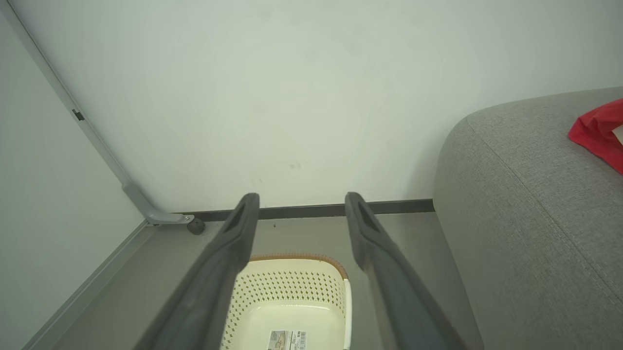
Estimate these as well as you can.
What's the z-distance of pixel [468, 252] from the camera (cm)? Number only.

37.9

Between the basket located at [292, 287] and the seat located at [525, 195], what's closest to the camera?

seat

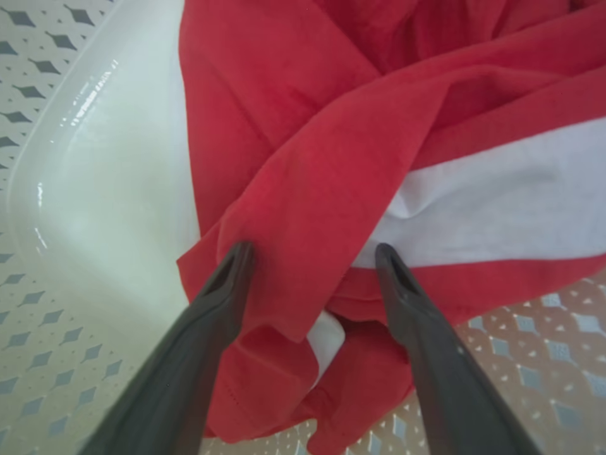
What's the z-distance of pixel [150, 302] from the camera (cm)? Number only.

17.1

Between pixel [335, 381] and pixel [31, 203], what's closest to the camera?

pixel [335, 381]

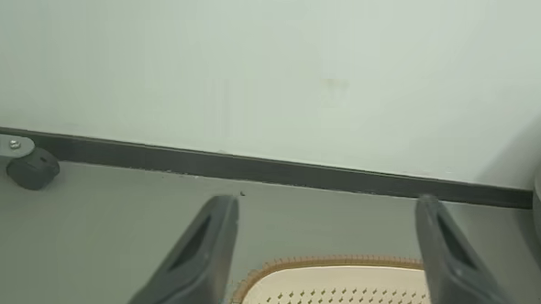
What's the z-distance of pixel [358, 125] from the camera (cm)? Number only.

71.6

